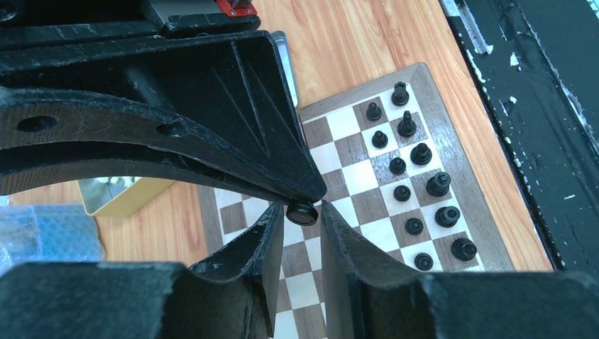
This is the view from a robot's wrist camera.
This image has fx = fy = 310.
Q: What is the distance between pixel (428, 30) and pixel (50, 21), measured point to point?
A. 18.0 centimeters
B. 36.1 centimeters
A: B
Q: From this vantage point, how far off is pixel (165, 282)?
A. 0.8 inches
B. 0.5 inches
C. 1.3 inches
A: C
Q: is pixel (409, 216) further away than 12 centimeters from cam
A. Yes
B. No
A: A
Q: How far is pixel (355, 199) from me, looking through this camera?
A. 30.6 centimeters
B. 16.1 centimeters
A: A
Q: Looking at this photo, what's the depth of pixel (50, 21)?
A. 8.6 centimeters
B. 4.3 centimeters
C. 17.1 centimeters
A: A
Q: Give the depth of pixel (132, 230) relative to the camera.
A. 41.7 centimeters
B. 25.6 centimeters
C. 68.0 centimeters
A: A
